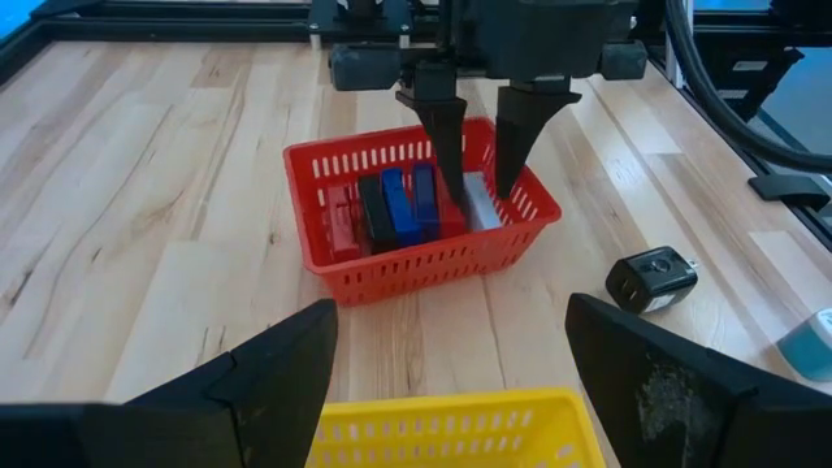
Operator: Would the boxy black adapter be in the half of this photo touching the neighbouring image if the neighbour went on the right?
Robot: yes
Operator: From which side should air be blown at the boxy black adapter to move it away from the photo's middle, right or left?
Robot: left
